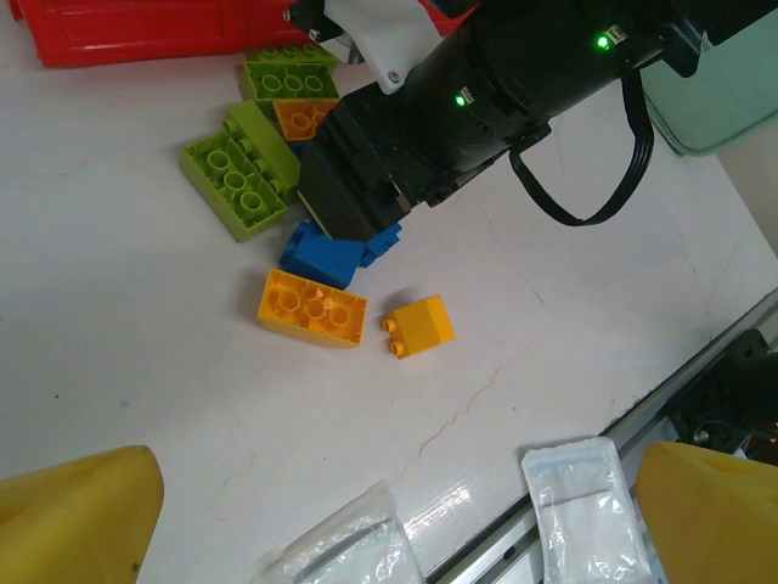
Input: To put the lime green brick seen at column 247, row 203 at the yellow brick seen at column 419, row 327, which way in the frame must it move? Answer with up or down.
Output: down
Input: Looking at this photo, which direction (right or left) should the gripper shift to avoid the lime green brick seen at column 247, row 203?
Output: right
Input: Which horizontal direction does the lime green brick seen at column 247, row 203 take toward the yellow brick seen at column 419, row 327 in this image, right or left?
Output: right
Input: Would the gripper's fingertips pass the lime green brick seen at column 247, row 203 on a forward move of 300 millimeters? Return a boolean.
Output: true
